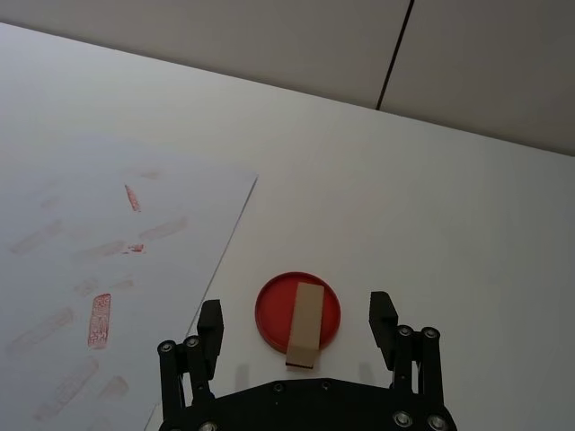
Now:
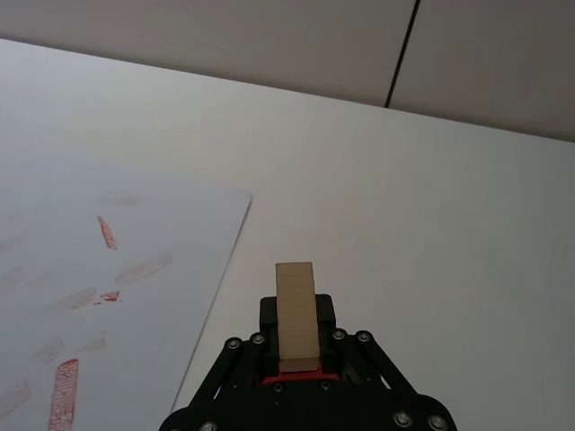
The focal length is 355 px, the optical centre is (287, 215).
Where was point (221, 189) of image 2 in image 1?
[230, 169]
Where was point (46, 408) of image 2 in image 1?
[85, 328]
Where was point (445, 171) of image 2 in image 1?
[421, 166]
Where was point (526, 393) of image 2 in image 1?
[471, 340]
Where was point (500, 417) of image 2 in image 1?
[448, 355]
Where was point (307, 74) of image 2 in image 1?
[309, 76]
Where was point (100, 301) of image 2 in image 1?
[127, 251]
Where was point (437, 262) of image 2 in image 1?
[409, 237]
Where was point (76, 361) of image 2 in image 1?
[109, 295]
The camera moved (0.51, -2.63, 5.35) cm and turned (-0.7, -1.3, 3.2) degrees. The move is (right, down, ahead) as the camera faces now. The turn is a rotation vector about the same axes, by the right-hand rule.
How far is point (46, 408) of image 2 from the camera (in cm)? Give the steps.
Same point in image 1: (85, 328)
Lens distortion: small
With the camera's turn undone = (85, 328) rotated by (0.7, 1.3, -3.2) degrees = (103, 333)
Parallax in y = 333 - 408 = -75 px
Pixels from centre = 333 - 215 = 118 px
Depth = (focal length × move down - pixels from centre × move ahead) / parallax = (355 × (-2.63) - 118 × 5.35) / (-75) = (-933.65 - 631.3) / (-75) = -1564.95 / (-75) = 20.9 cm
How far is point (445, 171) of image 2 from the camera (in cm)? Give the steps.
Same point in image 1: (421, 166)
Lens distortion: small
With the camera's turn undone = (421, 166) rotated by (0.7, 1.3, -3.2) degrees = (427, 153)
Parallax in x = 427 - 445 = -18 px
Pixels from centre = 427 - 287 = 140 px
Depth = (focal length × move right - pixels from centre × move ahead) / parallax = (355 × 0.51 - 140 × 5.35) / (-18) = (181.05 - 749) / (-18) = -567.95 / (-18) = 31.6 cm
